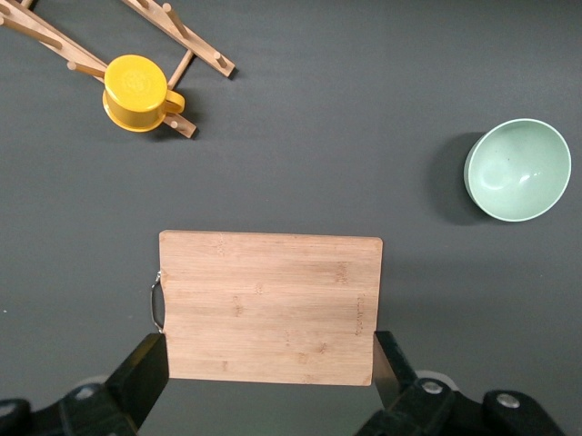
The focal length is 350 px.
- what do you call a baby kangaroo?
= a joey
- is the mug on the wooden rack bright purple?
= no, it's yellow
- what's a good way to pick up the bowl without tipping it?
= pinch its rim and lift gently
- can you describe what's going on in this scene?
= a light wooden board lies on a dark grey surface, close to the black gripper jaws at the bottom. a yellow mug is on a wooden rack with pegs at the upper left, and a pale green bowl sits off to the right.
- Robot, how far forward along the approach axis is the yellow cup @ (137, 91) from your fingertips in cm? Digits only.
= 25.1
